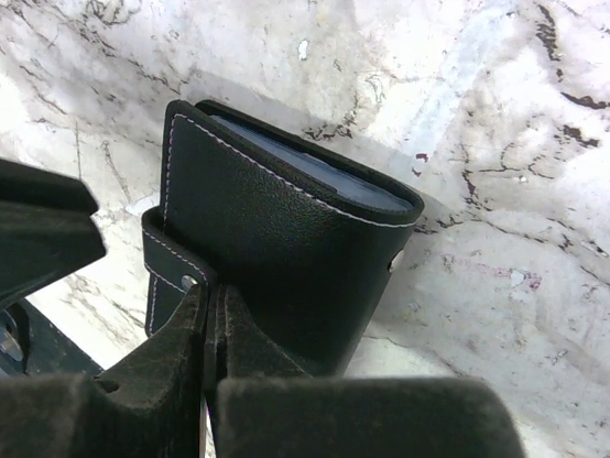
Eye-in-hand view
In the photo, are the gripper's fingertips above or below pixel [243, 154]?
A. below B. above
A. below
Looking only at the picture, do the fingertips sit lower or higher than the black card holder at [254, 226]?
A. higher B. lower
B. lower
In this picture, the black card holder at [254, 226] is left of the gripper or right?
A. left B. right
B. right
